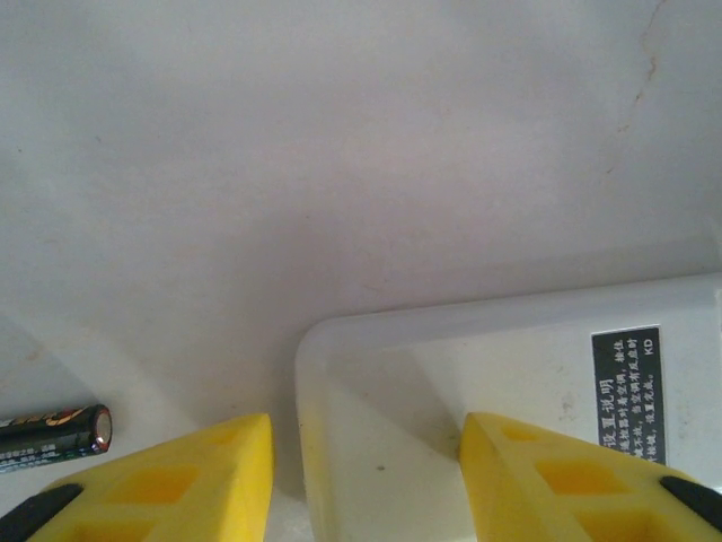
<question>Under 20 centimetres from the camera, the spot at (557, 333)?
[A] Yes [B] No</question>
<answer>A</answer>
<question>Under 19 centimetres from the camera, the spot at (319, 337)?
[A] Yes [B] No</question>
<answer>A</answer>
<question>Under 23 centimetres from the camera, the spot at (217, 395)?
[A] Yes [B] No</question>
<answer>A</answer>
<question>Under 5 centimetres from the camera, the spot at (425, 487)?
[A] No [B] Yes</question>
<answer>A</answer>
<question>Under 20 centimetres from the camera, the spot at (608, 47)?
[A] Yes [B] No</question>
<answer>A</answer>
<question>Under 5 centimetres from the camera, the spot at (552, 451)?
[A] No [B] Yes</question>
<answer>A</answer>
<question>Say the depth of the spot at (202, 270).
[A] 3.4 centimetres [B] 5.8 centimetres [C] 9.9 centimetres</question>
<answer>C</answer>
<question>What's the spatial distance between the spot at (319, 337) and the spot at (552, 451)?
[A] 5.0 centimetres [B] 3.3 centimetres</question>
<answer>A</answer>
